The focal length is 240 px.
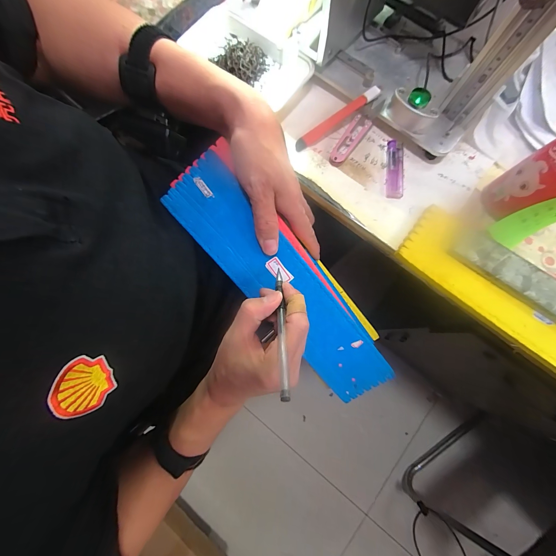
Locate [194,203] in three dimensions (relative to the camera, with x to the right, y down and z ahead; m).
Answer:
(-0.091, -0.081, 0.265)

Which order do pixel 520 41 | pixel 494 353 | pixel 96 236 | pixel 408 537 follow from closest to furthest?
pixel 96 236, pixel 520 41, pixel 494 353, pixel 408 537

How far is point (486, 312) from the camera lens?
0.26 m

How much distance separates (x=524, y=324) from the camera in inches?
10.20

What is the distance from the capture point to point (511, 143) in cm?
31.0

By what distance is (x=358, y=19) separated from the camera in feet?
0.99

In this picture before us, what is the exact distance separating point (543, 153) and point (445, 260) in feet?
0.42

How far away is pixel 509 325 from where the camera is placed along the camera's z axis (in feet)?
0.85

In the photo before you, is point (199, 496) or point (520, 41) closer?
point (520, 41)

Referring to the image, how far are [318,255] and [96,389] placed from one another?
0.26 meters

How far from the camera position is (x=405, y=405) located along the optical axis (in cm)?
87.0

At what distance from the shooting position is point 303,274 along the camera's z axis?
11.03 inches

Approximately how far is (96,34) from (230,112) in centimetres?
14.4

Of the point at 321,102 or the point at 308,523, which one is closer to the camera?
the point at 321,102

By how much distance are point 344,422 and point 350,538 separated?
0.969ft

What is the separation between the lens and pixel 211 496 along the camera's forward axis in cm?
72.7

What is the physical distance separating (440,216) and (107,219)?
342mm

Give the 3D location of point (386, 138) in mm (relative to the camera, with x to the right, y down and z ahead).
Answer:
(141, -183, 319)

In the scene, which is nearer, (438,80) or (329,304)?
(329,304)

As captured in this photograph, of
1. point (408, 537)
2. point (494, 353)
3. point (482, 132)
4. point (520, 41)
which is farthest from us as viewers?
point (408, 537)

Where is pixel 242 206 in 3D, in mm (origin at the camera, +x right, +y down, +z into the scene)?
(-38, -77, 263)

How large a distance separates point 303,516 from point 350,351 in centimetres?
74.8

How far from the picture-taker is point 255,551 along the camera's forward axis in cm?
69.7
